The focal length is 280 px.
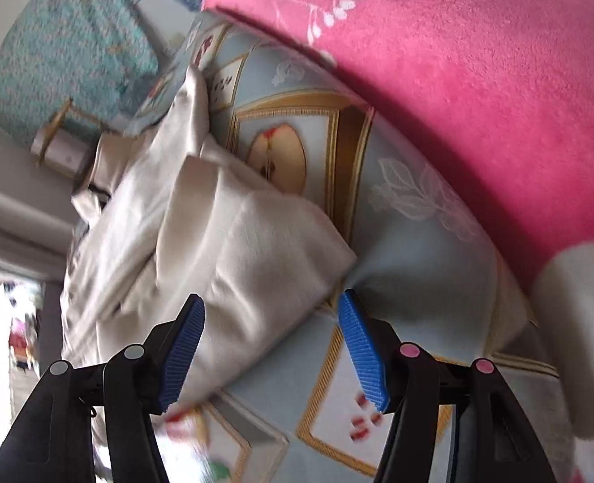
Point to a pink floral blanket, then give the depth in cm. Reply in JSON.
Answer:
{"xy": [473, 68], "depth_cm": 9.7}

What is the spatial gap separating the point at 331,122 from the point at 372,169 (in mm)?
43

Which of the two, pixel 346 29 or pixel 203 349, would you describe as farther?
pixel 346 29

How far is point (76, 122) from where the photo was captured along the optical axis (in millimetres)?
1307

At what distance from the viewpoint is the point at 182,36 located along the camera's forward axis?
133.7 cm

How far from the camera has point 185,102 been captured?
283 mm

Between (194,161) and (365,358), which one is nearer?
(365,358)

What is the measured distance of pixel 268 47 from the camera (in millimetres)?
217

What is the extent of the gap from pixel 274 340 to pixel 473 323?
0.09 meters

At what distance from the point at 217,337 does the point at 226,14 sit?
50.2 cm

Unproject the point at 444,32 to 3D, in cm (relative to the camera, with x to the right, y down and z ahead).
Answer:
(8.8, -11.5, 10.5)

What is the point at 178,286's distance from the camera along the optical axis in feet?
0.56

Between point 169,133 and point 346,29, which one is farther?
point 169,133

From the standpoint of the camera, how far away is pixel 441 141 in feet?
0.43

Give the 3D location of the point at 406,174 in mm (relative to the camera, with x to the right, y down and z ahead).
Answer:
(52, -31, 120)

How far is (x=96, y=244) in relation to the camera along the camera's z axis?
13.01 inches

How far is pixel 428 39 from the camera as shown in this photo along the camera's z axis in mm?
114

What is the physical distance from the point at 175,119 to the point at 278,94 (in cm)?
17.1

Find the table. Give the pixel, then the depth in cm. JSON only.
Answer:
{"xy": [406, 248], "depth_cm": 11.0}
